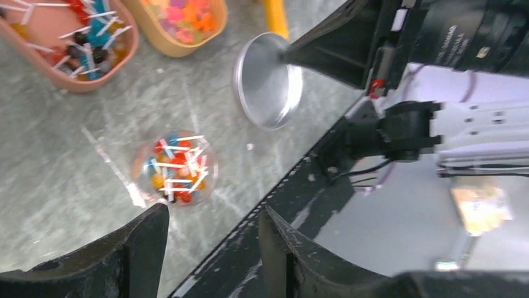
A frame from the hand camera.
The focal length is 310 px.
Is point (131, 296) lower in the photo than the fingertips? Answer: Yes.
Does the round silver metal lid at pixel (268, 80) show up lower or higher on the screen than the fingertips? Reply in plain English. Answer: In the photo, the round silver metal lid at pixel (268, 80) appears higher than the fingertips.
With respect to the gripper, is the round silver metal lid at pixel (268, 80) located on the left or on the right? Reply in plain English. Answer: For alignment with the round silver metal lid at pixel (268, 80), the direction of travel is right.
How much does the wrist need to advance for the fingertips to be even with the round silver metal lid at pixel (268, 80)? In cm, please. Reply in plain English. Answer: For the fingertips to be even with the round silver metal lid at pixel (268, 80), the arm must advance 16.4 cm.
